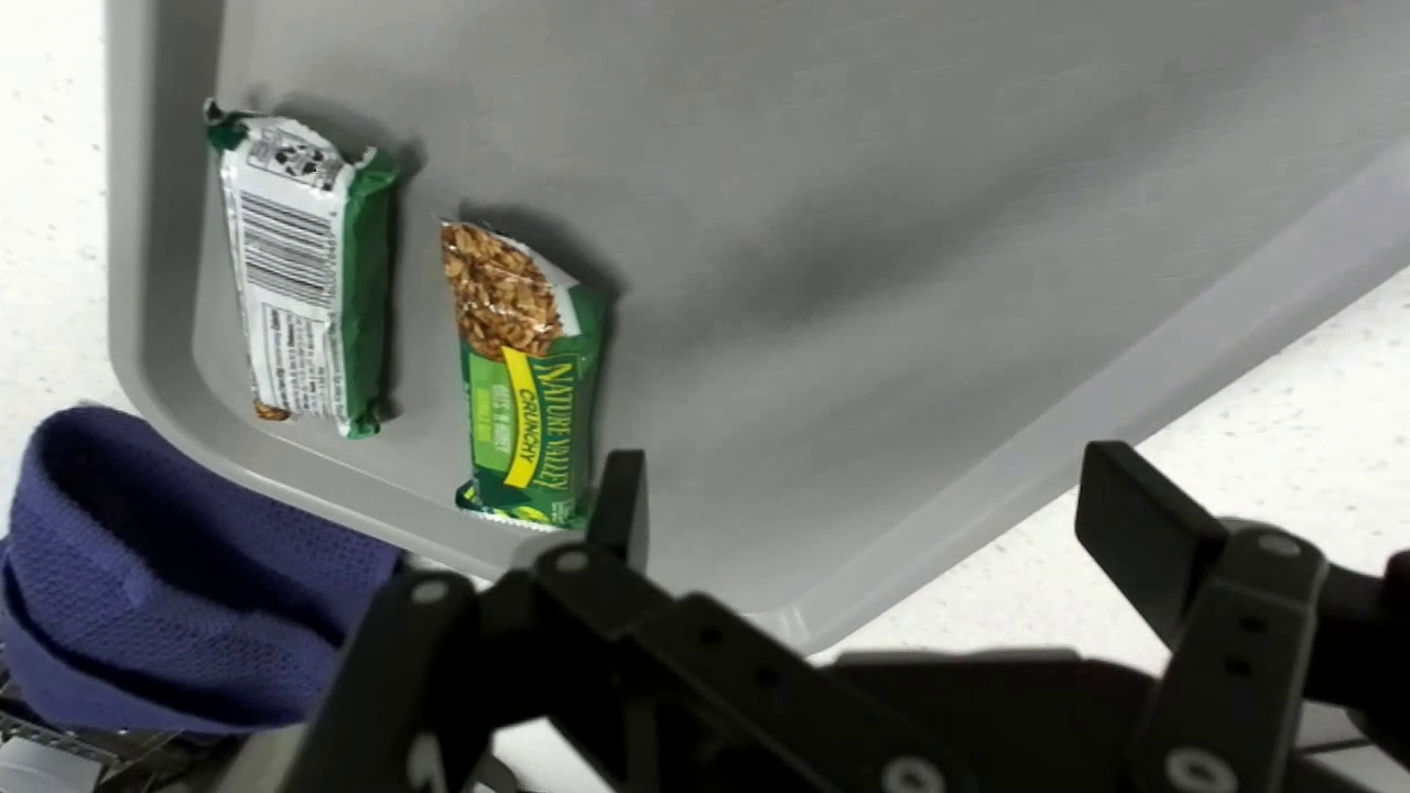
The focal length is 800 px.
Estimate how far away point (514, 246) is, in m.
0.223
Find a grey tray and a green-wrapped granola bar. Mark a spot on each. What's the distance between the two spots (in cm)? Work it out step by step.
Grey tray: pixel (956, 221), depth ≈ 22.2 cm
Green-wrapped granola bar: pixel (531, 317), depth ≈ 23.7 cm
Difference across the image ≈ 12.4 cm
Depth difference = 23.7 - 22.2 = 1.5 cm
Distance = √(difference across the image² + depth difference²) = √(12.4² + 1.5²) = 12.5 cm
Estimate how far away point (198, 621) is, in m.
0.344
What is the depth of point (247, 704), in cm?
38.3
